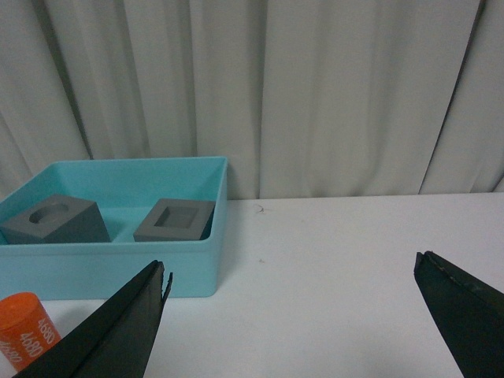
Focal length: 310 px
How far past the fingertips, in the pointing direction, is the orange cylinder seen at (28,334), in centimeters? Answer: 12 centimeters.
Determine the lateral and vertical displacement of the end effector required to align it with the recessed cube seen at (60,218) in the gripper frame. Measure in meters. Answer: 0.28 meters left; 0.18 meters down.
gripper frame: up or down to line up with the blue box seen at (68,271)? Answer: Down.
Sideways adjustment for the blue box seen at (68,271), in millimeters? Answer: 236 millimeters left.
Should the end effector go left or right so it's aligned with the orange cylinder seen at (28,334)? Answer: Left.
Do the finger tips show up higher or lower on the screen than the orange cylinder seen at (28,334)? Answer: Higher.
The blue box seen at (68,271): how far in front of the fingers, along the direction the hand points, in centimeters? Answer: 21 centimeters.
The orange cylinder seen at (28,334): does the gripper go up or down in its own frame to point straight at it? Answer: Down.
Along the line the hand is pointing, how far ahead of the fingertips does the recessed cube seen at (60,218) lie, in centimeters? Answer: 28 centimeters.
